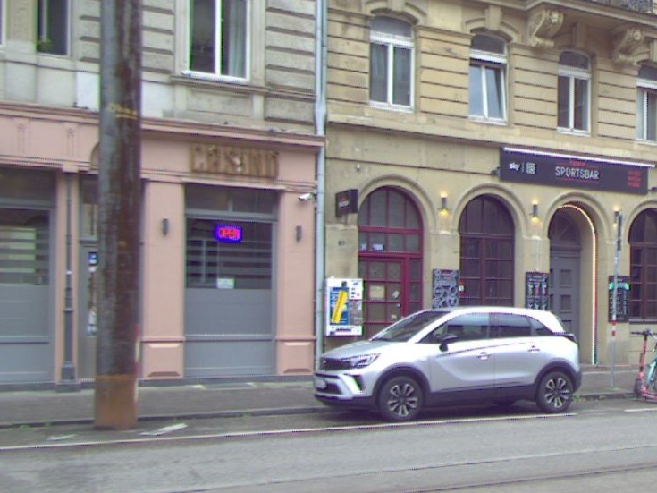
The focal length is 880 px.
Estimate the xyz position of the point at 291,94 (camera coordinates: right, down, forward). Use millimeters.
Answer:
(-603, -2683, 16805)

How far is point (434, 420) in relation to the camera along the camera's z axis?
1014 centimetres

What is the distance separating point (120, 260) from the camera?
38.7ft

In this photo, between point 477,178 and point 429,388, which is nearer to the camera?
point 429,388

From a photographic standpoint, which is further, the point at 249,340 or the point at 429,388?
the point at 249,340

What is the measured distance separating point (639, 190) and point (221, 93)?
9642 millimetres

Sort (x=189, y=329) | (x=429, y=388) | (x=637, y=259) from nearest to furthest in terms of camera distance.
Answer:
(x=429, y=388) < (x=189, y=329) < (x=637, y=259)

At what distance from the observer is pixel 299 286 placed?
1665 cm

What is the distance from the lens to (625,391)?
13192mm

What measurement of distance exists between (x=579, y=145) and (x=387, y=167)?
4713 mm

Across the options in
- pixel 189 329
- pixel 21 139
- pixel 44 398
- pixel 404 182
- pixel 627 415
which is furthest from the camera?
pixel 404 182

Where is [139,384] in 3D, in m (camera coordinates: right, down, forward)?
(-2.77, 2.02, 13.92)

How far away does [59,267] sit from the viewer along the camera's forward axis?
15.3 metres

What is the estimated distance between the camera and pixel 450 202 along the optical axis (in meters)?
17.8

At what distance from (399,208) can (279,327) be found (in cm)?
339

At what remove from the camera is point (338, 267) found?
54.3 feet

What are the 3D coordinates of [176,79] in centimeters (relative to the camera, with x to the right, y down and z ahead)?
(-252, -274, 1606)

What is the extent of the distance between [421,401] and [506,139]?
7.64 metres

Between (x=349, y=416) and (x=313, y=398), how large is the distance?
2017 millimetres

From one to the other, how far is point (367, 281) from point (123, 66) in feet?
23.3

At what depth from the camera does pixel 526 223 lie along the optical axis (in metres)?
18.4

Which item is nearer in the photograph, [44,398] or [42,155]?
[44,398]

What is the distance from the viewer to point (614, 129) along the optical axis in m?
19.3
